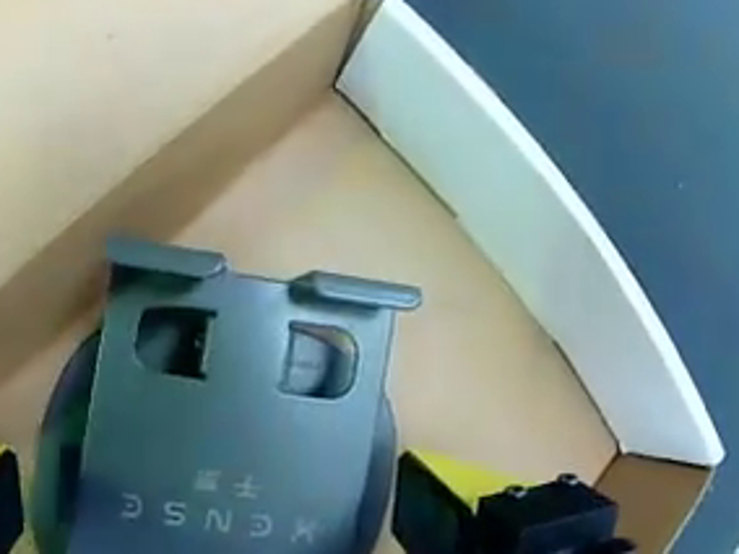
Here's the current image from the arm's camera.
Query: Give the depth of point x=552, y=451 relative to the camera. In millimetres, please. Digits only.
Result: 142
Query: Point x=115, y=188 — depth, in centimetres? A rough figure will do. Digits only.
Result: 8
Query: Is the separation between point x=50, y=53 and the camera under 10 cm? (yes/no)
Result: Yes.
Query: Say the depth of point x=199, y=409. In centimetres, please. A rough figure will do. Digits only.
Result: 10
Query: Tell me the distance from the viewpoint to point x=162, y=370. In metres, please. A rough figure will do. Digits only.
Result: 0.11
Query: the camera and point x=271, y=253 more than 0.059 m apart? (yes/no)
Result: Yes.
